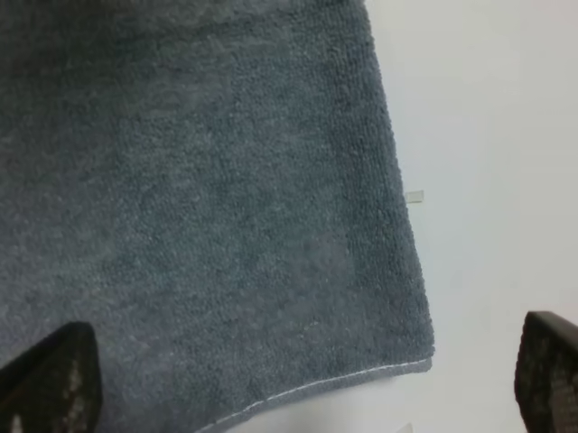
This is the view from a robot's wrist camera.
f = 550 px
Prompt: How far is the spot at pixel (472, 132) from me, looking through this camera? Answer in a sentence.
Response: Seen from the camera, the spot at pixel (472, 132) lies at a depth of 24.9 cm.

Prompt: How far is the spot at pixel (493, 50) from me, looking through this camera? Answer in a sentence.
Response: Seen from the camera, the spot at pixel (493, 50) lies at a depth of 24.5 cm.

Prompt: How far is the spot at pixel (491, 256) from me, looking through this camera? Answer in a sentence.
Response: Seen from the camera, the spot at pixel (491, 256) lies at a depth of 26.4 cm.

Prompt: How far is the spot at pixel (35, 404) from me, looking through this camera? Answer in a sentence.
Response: Seen from the camera, the spot at pixel (35, 404) lies at a depth of 9.7 cm.

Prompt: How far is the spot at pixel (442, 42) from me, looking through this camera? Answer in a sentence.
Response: Seen from the camera, the spot at pixel (442, 42) lies at a depth of 23.5 cm.

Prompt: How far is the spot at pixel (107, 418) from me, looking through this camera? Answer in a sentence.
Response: Seen from the camera, the spot at pixel (107, 418) lies at a depth of 19.7 cm.

